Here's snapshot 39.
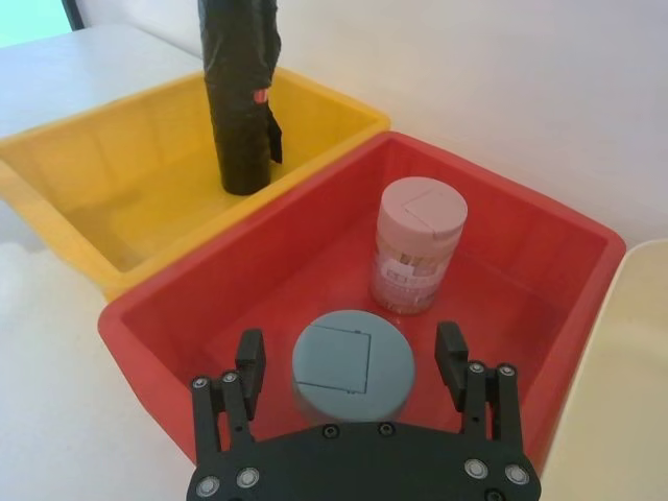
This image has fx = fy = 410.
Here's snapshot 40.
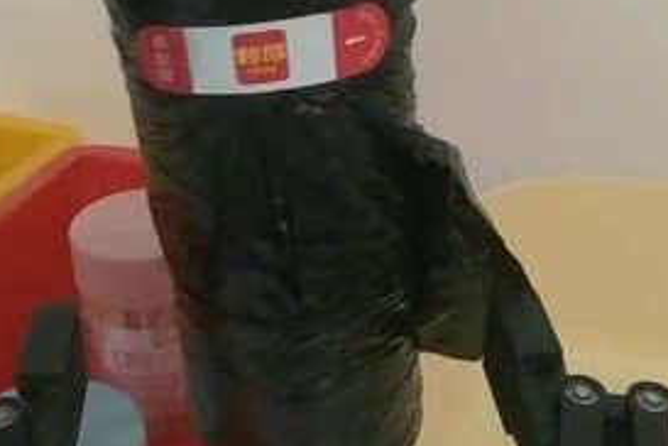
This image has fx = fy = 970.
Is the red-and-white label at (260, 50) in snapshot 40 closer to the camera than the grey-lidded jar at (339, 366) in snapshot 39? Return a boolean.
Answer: True
